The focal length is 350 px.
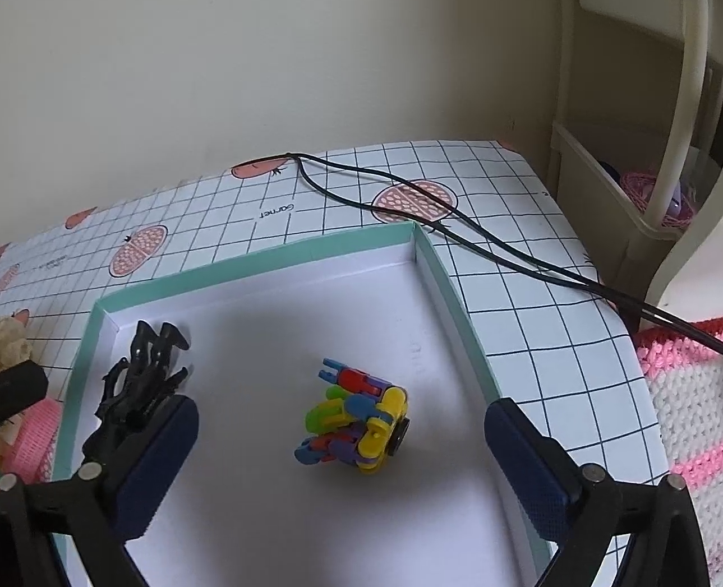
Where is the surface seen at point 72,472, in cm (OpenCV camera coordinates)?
(-16.2, 10.3, 12.3)

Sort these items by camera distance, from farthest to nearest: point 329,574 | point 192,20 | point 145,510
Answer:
1. point 192,20
2. point 329,574
3. point 145,510

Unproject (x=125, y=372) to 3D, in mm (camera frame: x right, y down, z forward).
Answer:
(-145, 49, 173)

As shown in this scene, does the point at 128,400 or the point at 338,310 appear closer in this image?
the point at 128,400

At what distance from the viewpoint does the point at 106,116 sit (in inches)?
12.32

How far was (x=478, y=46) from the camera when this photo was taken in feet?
0.958

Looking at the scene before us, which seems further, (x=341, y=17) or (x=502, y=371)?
(x=341, y=17)

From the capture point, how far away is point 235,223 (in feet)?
0.915

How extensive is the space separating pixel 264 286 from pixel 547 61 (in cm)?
39.6

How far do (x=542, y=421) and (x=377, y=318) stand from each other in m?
0.107

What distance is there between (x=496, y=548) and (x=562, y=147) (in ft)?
1.341

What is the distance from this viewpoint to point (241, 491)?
0.445 feet

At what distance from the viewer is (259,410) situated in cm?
16.4

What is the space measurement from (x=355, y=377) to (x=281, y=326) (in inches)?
2.99

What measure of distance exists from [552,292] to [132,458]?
0.730 feet

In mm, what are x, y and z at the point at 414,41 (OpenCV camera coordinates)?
(61, -268, 293)

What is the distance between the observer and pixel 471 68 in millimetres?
312

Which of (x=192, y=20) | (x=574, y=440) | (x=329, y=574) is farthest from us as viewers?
(x=192, y=20)

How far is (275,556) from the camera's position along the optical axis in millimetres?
115

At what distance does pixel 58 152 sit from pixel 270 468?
53.2 cm

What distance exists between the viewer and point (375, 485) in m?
0.135

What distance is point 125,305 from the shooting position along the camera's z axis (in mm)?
201

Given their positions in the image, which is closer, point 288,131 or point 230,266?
point 230,266
